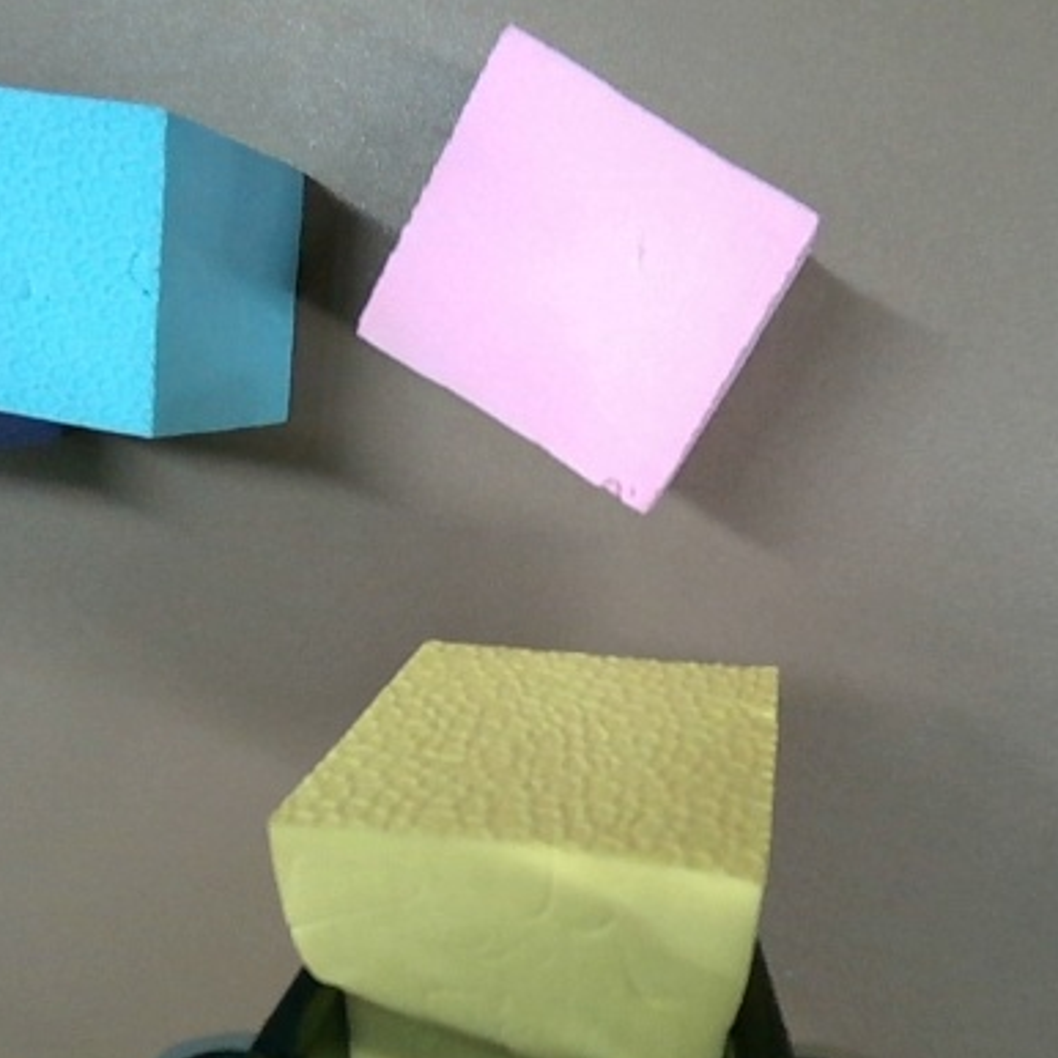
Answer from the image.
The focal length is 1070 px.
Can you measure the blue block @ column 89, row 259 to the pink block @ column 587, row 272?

9.4 centimeters

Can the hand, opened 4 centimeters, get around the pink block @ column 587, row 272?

nope

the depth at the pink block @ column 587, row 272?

18.7 centimeters

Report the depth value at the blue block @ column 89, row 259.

19.7 centimeters

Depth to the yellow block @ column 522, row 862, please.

12.3 centimeters

